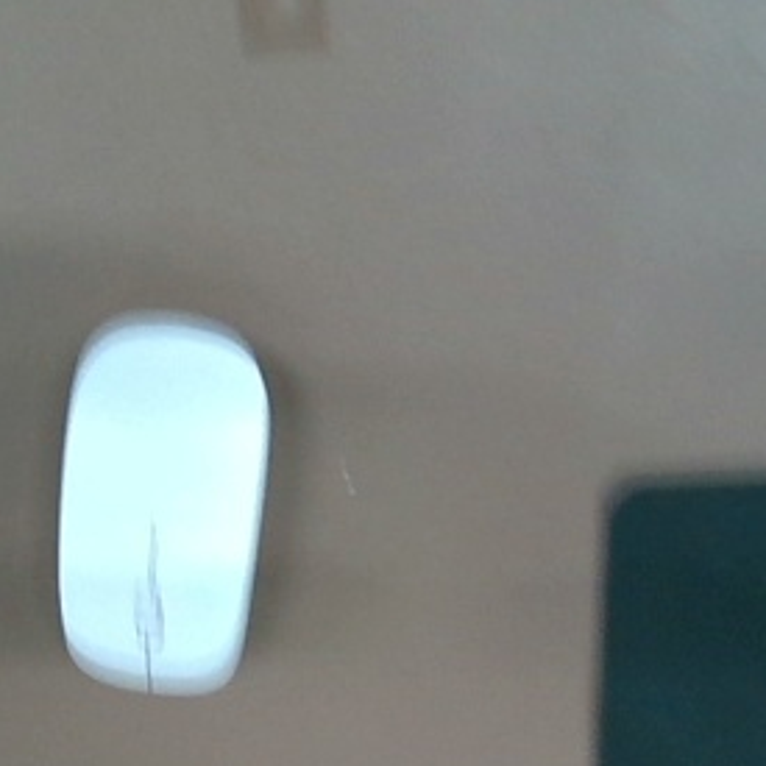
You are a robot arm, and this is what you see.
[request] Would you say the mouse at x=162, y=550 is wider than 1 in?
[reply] yes
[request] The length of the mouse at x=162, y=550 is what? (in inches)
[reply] 4.7 in
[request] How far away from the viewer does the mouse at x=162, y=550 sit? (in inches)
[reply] 12.9 in
